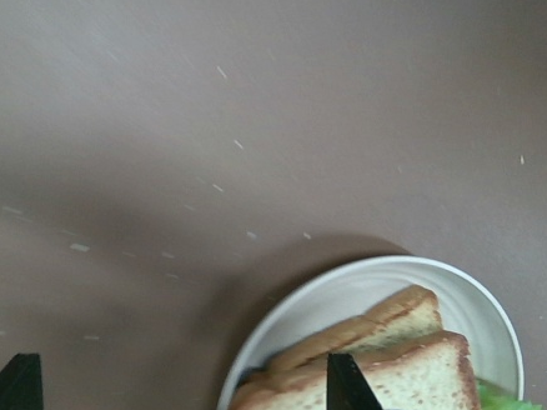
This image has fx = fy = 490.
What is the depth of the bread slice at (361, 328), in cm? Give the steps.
True size ≈ 10.6 cm
Endpoints: (271, 359), (437, 303)
Apparent size = sqrt((437 - 271)^2 + (359 - 303)^2) = 175 px
Distance = focal length * true size / apparent size = 490 * 10.6 / 175 = 29.7 cm
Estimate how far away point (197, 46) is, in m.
0.261
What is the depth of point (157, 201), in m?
0.269
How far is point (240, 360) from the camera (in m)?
0.275
